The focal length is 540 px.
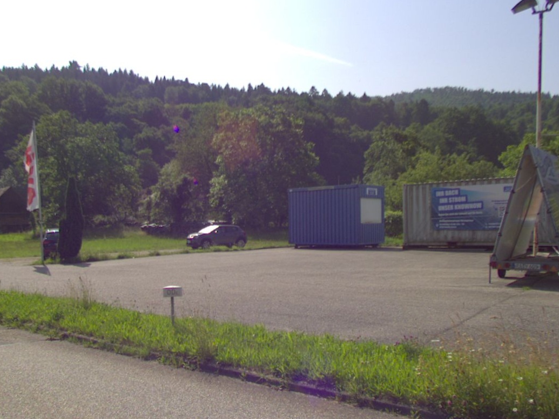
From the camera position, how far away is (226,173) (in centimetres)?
5234

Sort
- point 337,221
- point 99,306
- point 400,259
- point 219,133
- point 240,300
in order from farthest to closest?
1. point 219,133
2. point 337,221
3. point 400,259
4. point 240,300
5. point 99,306

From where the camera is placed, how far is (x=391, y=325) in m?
8.23

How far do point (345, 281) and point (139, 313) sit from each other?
19.5ft

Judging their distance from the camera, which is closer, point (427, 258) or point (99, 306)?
point (99, 306)

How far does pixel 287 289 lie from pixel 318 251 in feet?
44.3

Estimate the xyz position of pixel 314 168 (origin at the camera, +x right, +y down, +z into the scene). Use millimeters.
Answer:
(3425, -4110, 56428)

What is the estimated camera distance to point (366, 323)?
27.4 ft

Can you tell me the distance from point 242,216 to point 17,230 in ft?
143

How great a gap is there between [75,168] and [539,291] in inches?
2522

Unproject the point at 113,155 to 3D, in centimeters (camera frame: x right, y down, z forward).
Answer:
(-2196, -695, 6936)

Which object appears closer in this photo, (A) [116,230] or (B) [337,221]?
(B) [337,221]

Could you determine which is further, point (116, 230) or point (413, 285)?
point (116, 230)

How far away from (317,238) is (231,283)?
13.4 meters

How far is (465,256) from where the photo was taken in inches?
801

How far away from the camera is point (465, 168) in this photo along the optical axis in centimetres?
4079

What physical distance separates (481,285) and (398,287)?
5.92ft

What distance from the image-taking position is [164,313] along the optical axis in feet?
31.2

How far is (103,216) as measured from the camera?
6875 cm

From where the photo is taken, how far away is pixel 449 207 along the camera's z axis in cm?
2291

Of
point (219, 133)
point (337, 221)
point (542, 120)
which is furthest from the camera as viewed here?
point (219, 133)

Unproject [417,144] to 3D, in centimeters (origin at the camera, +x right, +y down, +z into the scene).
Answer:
(1629, -748, 6782)

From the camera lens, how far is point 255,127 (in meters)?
52.3
